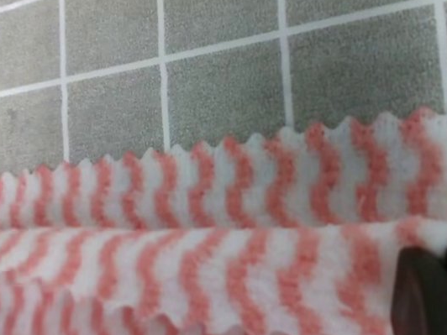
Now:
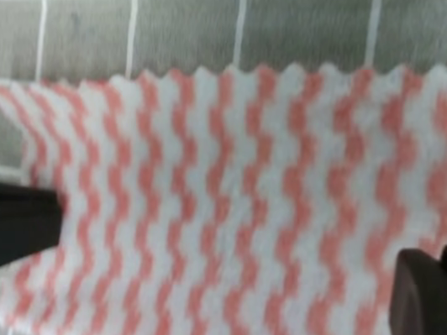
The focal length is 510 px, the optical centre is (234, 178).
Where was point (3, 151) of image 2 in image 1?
out of view
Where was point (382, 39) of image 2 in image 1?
[294, 80]
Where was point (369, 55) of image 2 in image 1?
[285, 97]
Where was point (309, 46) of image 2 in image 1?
[229, 99]
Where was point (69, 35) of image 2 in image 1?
[7, 131]
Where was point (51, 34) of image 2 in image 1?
out of view
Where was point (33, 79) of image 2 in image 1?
out of view
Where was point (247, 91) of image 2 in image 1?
[179, 152]
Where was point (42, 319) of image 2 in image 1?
out of view
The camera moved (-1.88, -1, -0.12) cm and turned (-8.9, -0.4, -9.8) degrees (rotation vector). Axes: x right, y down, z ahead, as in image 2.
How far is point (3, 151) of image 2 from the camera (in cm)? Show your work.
In image 1: out of view, so can't triangulate
Estimated depth ≈ 23.2 cm
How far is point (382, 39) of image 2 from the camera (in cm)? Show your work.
In image 1: (294, 80)
Lens distortion: small
Without the rotation = (294, 80) rotated by (8.9, 0.4, 9.8) degrees = (324, 8)
Shift in x = 324 - 382 = -58 px
Pixels from centre = 324 - 234 = 90 px
Depth = (focal length * move right - pixels from centre * move ahead) / shift = (510 * (-1.88) - 90 * (-0.12)) / (-58) = (-958.8 - (-10.8)) / (-58) = -948 / (-58) = 16.3 cm
